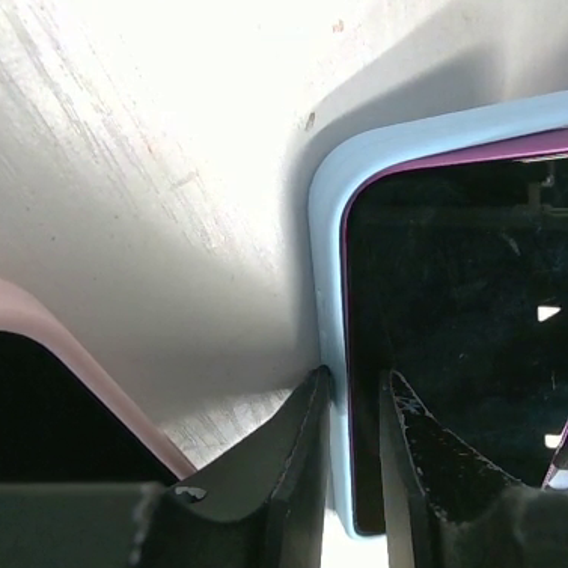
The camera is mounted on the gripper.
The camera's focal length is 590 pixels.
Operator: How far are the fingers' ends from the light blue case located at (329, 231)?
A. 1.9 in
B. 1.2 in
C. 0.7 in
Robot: A. 1.9 in
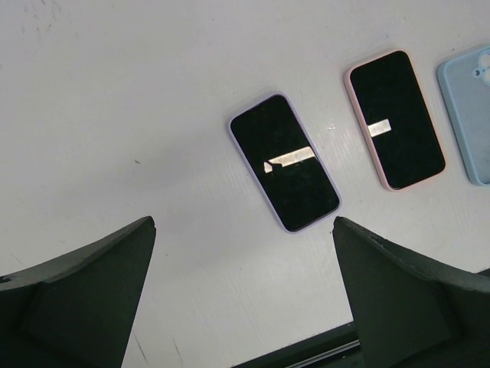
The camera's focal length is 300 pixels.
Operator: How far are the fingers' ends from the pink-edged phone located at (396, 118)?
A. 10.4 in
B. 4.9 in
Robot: A. 10.4 in
